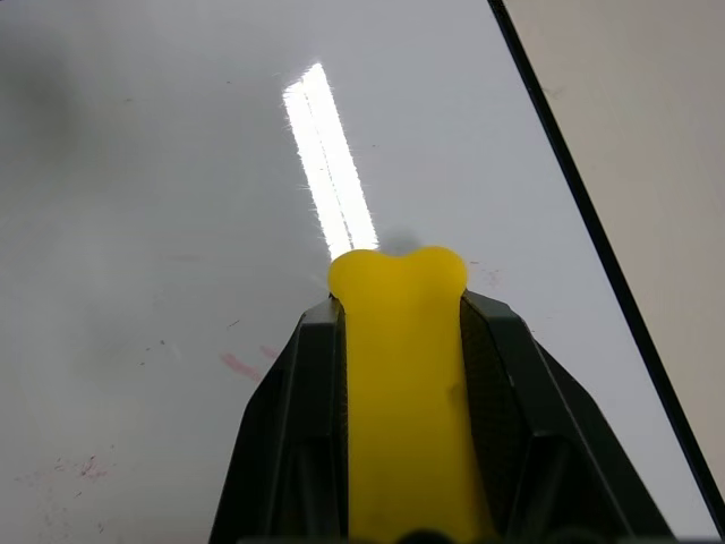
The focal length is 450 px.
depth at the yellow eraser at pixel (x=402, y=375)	87 millimeters
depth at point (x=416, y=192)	127 millimeters
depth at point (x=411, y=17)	135 millimeters
